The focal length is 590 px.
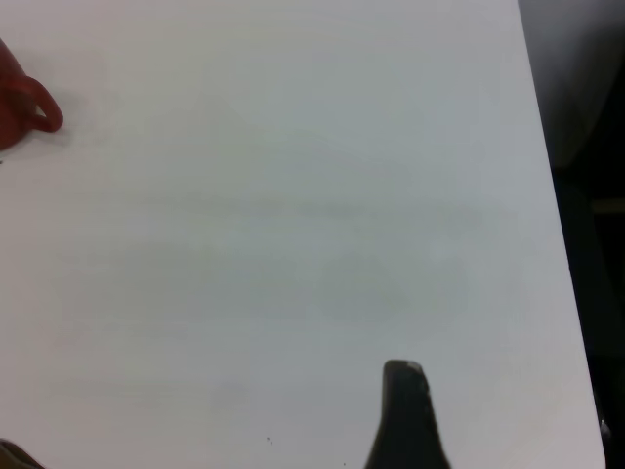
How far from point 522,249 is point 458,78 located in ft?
0.677

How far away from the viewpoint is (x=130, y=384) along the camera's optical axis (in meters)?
0.454

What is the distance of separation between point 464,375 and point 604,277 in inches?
16.80

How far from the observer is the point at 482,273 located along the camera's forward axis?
0.516 meters

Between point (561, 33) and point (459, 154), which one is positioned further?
point (561, 33)

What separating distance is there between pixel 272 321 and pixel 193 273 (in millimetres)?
80

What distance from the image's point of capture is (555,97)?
113.5 cm

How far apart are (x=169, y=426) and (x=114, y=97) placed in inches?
13.00

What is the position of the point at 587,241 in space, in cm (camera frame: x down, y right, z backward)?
(0.3, 38.5, -82.4)

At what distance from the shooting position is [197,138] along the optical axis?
57.3 centimetres

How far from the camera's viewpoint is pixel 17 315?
1.564 ft

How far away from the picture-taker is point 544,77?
1100mm

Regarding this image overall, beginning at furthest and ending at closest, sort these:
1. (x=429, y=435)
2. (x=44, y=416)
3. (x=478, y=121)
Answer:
(x=478, y=121) > (x=44, y=416) > (x=429, y=435)

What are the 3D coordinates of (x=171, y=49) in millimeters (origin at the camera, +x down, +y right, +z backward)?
(-200, -143, -629)

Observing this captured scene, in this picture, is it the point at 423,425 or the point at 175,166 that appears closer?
the point at 423,425

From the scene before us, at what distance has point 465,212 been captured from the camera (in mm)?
546

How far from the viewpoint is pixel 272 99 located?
0.603 m
